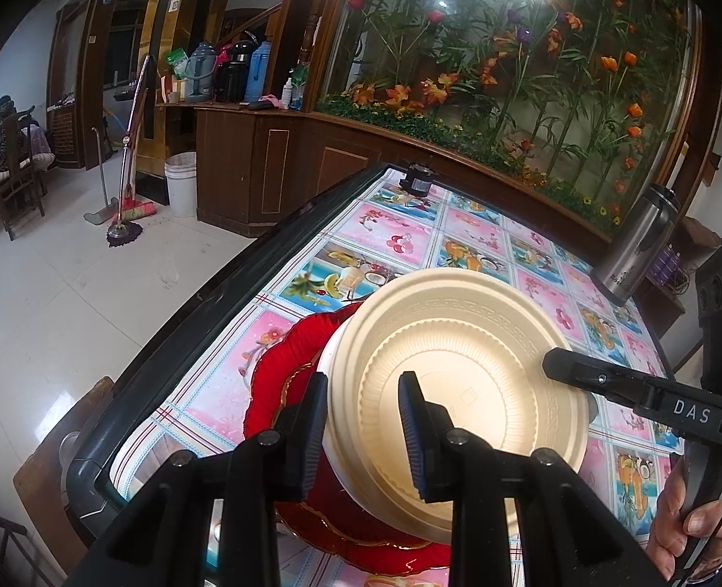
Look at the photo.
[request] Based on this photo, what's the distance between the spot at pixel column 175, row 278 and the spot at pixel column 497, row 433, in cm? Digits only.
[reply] 146.7
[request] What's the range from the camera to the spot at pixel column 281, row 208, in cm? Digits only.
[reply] 158.9
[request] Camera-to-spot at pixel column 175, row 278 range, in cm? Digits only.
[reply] 123.1
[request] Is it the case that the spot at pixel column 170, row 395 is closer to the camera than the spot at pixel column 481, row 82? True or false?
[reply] True.
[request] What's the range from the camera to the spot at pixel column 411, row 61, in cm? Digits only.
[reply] 104.4
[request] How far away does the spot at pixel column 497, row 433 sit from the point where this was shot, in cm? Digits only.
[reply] 15.6
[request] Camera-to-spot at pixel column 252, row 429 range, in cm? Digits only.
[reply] 14.9
